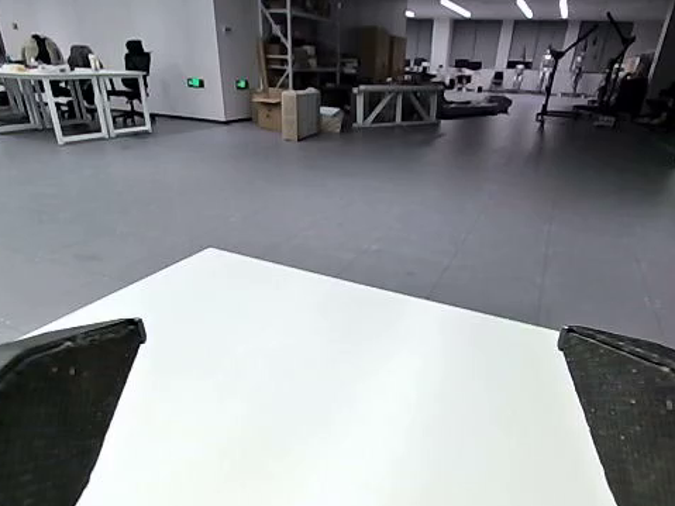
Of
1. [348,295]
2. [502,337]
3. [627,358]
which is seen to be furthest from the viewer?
[348,295]

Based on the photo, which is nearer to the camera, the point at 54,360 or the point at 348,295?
the point at 54,360

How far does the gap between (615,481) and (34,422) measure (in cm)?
9.8

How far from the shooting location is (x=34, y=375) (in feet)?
0.22

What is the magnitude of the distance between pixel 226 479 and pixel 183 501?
0.085 ft

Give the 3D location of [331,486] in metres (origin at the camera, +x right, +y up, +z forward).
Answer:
(-0.004, -0.145, 0.253)

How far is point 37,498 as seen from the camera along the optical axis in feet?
0.21

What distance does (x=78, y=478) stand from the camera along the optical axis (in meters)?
0.07

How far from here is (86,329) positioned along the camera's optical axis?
8.5cm

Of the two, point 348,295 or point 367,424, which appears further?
point 348,295

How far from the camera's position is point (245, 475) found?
0.26 metres

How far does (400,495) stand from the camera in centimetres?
24.6

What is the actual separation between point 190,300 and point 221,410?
0.597 ft

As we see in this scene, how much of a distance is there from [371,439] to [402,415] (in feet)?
0.11

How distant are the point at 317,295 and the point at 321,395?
16.7 centimetres

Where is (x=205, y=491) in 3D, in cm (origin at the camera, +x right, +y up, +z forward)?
(-8.1, -14.5, 25.3)

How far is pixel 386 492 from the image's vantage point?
0.816 feet

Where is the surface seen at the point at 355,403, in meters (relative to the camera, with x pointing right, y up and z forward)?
(0.014, -0.117, 0.321)

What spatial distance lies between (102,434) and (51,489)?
0.64 inches

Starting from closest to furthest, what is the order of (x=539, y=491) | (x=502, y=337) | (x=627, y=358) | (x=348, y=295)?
(x=627, y=358) → (x=539, y=491) → (x=502, y=337) → (x=348, y=295)

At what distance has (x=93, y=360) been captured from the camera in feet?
0.27

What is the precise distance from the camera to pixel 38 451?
0.07 meters
